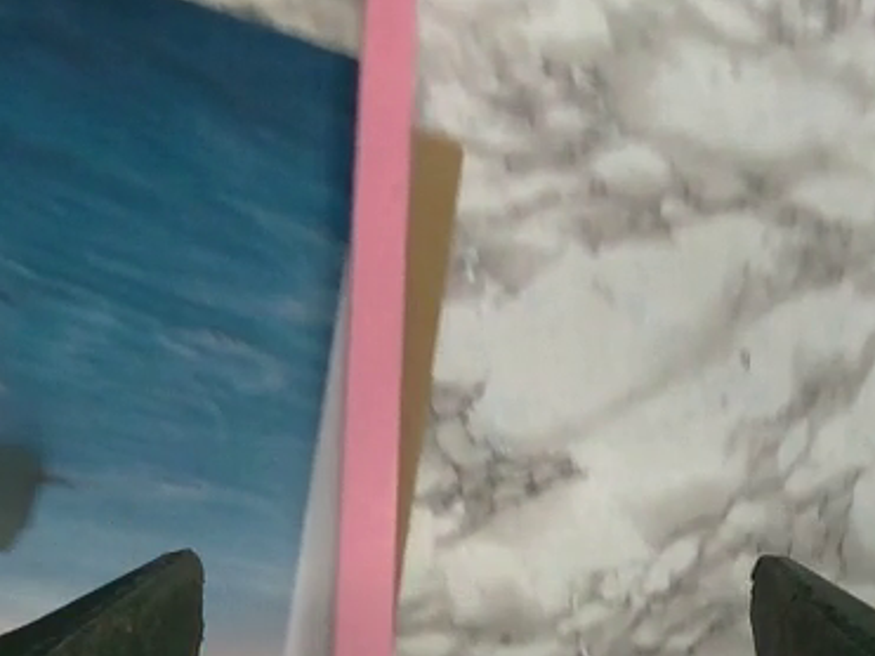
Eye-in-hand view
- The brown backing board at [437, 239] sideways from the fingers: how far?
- My estimate is 0.026 metres to the left.
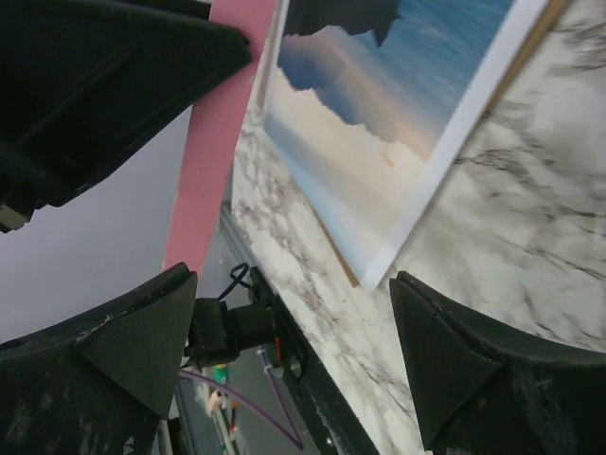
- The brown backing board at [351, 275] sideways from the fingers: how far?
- My estimate is 0.052 metres to the right.
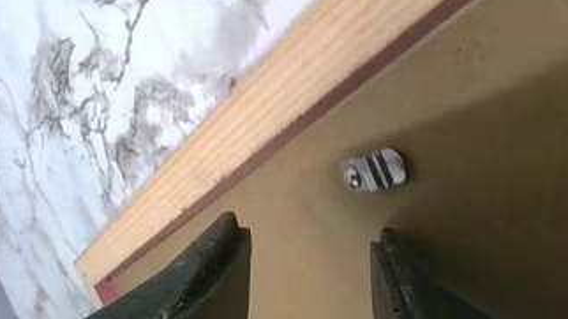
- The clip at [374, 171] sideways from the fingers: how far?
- My estimate is 0.014 metres to the right.
